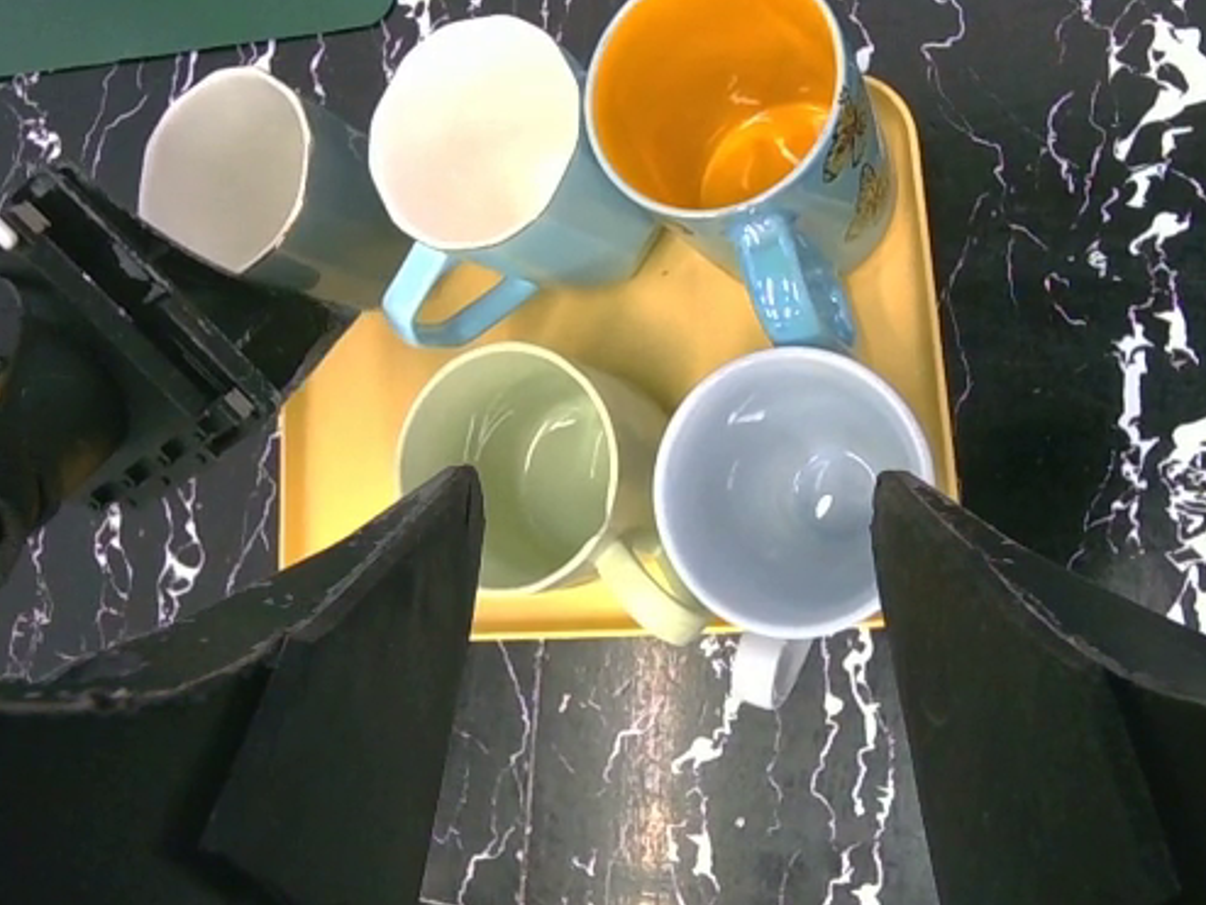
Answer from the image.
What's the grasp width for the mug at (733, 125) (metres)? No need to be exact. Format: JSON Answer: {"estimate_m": 0.07}
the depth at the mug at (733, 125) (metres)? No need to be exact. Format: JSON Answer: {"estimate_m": 0.39}
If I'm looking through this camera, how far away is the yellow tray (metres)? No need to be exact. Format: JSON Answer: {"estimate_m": 0.41}
